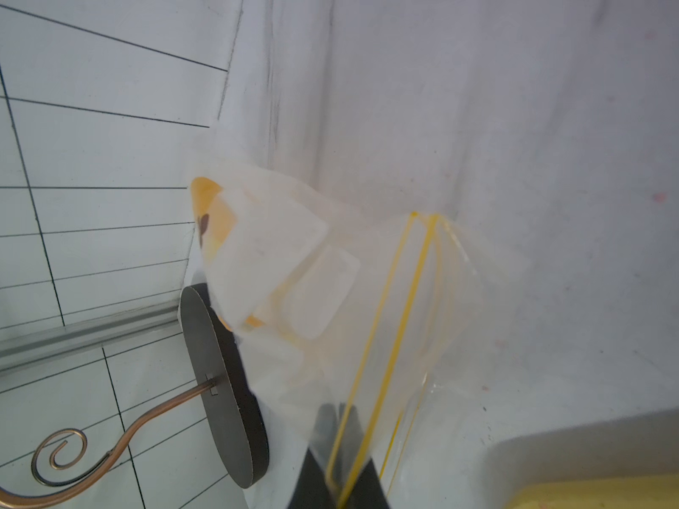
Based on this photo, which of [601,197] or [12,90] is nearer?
[601,197]

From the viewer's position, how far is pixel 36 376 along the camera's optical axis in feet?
1.23

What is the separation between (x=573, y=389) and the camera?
0.325 ft

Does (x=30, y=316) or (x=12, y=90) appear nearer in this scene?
(x=12, y=90)

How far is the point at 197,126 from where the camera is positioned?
0.931 ft

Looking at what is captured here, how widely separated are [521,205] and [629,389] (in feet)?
0.20

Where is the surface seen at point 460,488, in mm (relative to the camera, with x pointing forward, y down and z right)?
(136, 104, 57)

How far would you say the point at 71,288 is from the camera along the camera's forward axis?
343 mm

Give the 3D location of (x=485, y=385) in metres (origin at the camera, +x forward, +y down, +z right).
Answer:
(0.119, 0.051, 0.060)

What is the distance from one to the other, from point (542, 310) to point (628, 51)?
0.241 ft

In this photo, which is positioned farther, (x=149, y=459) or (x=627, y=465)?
(x=149, y=459)

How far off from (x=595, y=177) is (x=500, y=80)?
0.137 feet

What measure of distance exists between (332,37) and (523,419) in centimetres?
18.0

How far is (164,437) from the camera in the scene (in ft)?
1.27

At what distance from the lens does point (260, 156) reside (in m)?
0.20

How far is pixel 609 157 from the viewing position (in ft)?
0.28

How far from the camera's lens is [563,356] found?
0.10 meters
